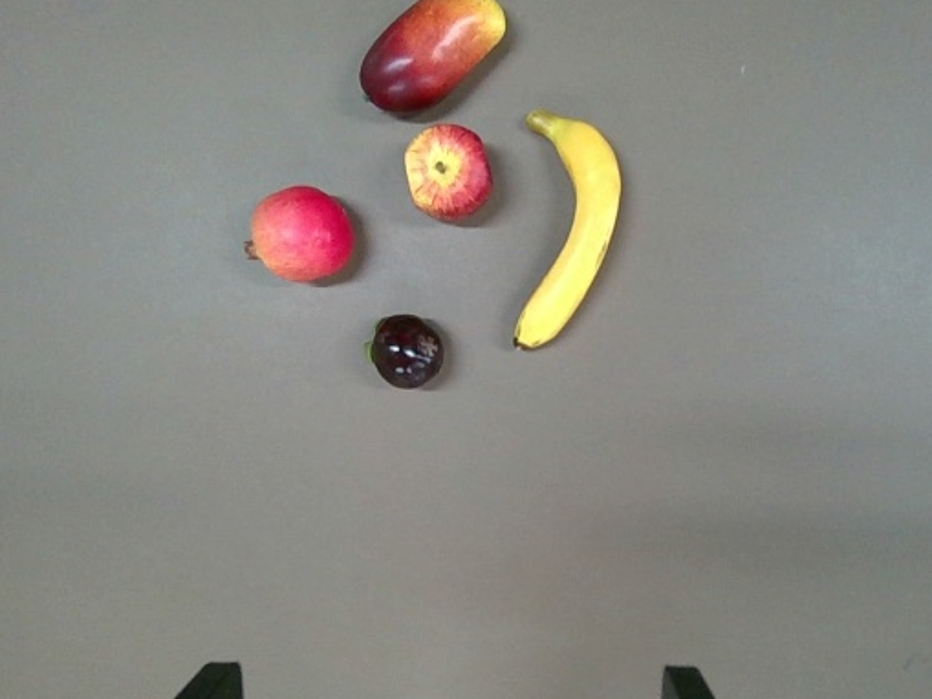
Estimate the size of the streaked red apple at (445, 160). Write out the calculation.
Actual size: about 6.9 cm
Endpoints: (435, 125), (461, 216)
Size in pixels = sqrt((461 - 435)^2 + (216 - 125)^2) = 95 px
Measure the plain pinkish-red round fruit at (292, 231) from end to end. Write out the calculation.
Actual size: about 8.0 cm
Endpoints: (251, 221), (353, 246)
Size in pixels = sqrt((353 - 251)^2 + (246 - 221)^2) = 105 px
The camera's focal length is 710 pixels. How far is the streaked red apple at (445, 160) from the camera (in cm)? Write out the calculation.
Depth = focal length * actual size / size in pixels = 710 * 6.9 / 95 = 51.6 cm
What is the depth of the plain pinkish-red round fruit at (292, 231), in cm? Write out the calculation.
Depth = focal length * actual size / size in pixels = 710 * 8.0 / 105 = 54.1 cm
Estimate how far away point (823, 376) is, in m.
0.597
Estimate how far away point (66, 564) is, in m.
0.680
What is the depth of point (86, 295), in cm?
63.6
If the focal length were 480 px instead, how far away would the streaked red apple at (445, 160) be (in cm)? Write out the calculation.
Depth = focal length * actual size / size in pixels = 480 * 6.9 / 95 = 34.9 cm
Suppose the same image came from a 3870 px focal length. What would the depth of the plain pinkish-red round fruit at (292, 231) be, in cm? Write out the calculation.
Depth = focal length * actual size / size in pixels = 3870 * 8.0 / 105 = 294.9 cm
